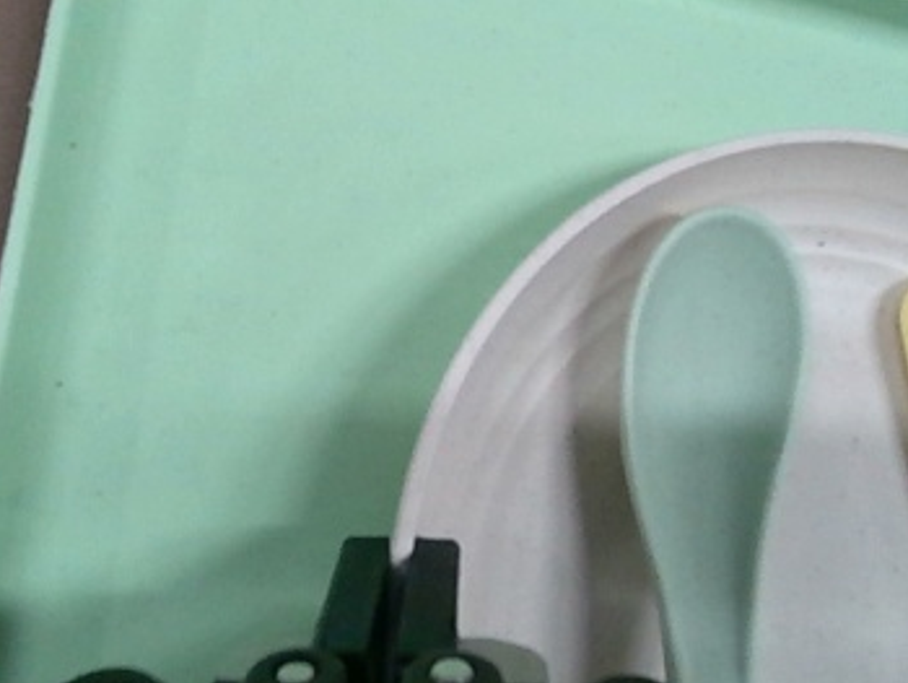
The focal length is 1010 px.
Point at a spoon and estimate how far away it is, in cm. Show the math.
Location: (709, 375)
Edges: (666, 662), (736, 208)
Size in pixels = √((736 - 666)² + (662 - 208)²) = 459 px
Real size ≈ 8.1 cm
Distance from the camera = focal length × real size / size in pixels = 1010 × 8.1 / 459 = 17.8 cm
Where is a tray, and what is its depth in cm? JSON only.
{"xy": [341, 66], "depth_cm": 18.7}
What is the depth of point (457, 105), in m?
0.19
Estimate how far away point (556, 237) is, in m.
0.17
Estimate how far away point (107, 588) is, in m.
0.17
